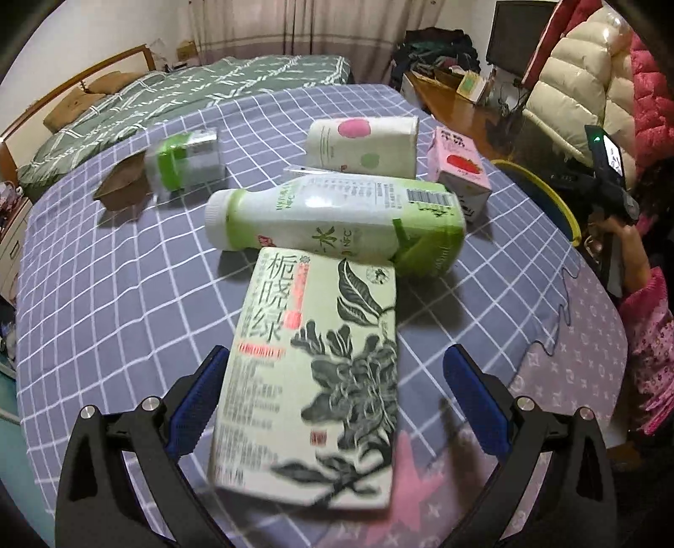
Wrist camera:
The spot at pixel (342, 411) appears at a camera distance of 0.091 m.
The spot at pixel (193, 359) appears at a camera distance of 0.123 m.
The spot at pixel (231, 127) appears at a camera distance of 0.272 m.
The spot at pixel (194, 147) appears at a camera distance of 0.173 m.
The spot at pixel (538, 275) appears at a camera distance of 0.179 m.
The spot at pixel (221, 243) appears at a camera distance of 0.148 m.
